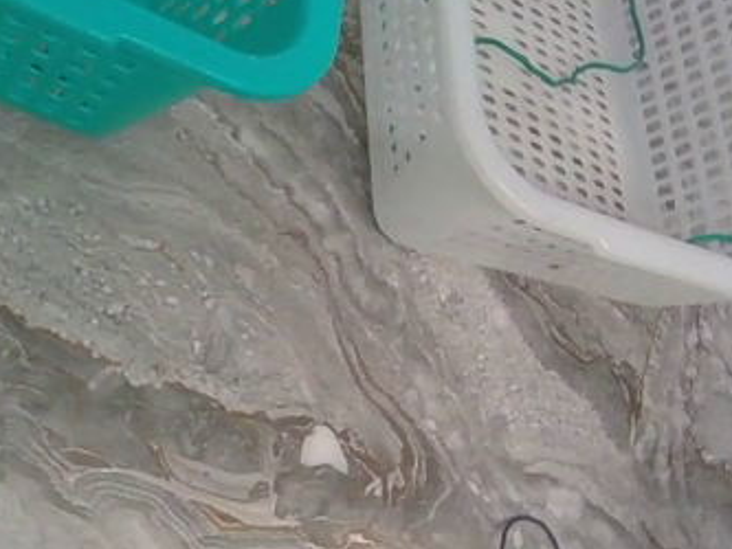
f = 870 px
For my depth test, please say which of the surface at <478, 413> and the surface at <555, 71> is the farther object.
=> the surface at <555, 71>
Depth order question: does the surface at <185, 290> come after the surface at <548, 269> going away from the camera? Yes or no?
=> no
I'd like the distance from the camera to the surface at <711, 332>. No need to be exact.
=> 52 cm
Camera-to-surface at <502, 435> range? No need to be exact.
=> 39 cm
